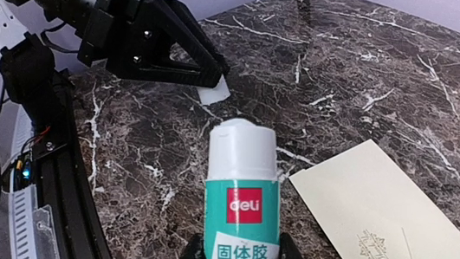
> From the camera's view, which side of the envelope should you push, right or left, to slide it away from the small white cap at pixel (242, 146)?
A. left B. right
A
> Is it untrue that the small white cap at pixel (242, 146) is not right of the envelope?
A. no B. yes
A
